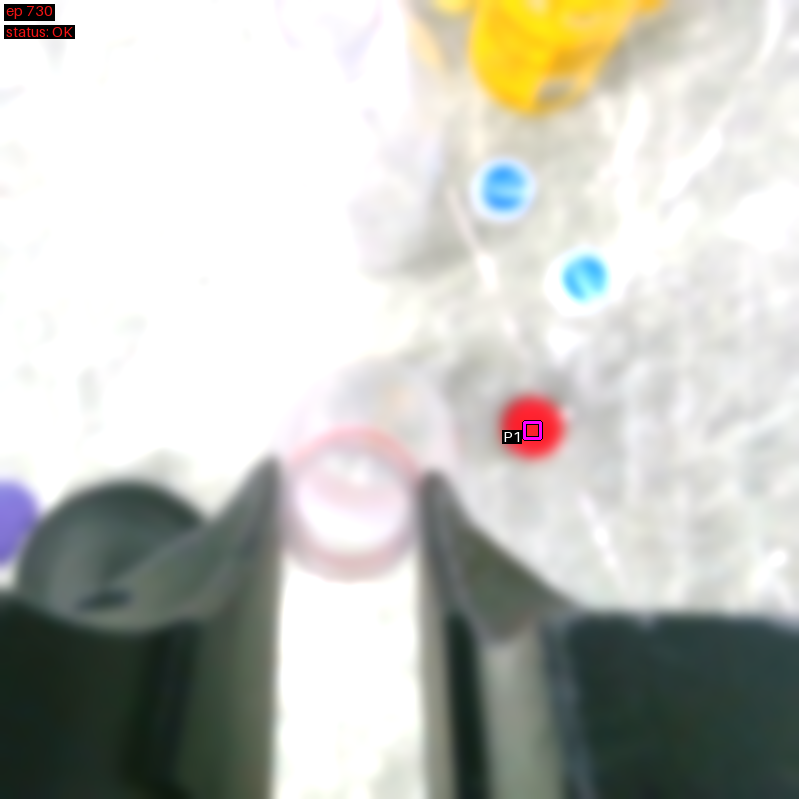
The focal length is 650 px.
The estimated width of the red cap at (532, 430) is 3cm.
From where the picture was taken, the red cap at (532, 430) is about 34cm away.
